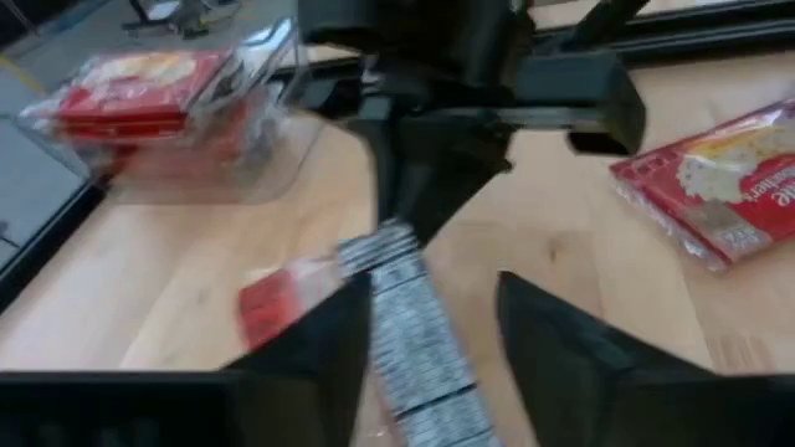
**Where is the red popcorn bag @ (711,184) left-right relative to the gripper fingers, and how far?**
190 millimeters to the right

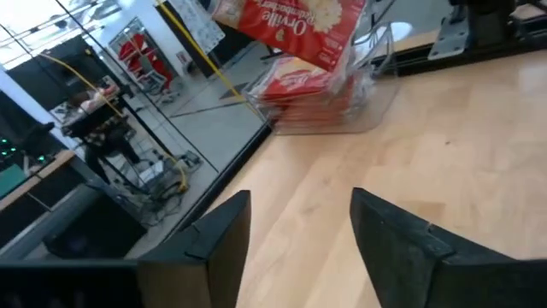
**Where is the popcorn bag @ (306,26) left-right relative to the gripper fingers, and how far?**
25 millimeters to the right

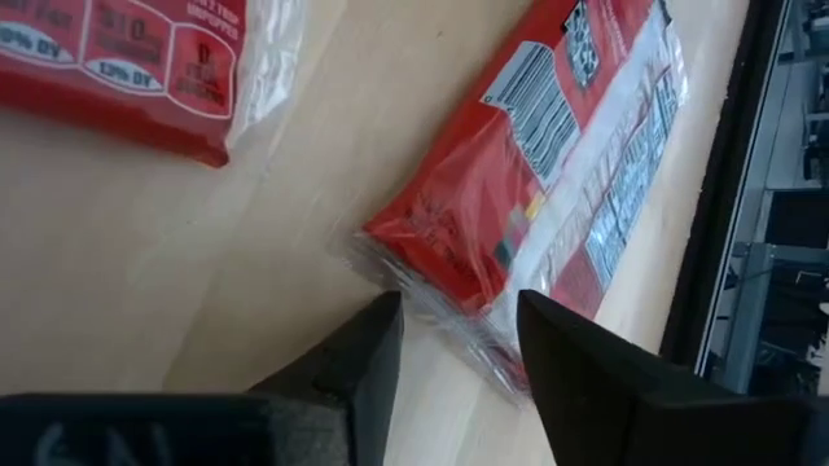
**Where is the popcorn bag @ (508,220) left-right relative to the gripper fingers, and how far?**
15 millimeters to the right

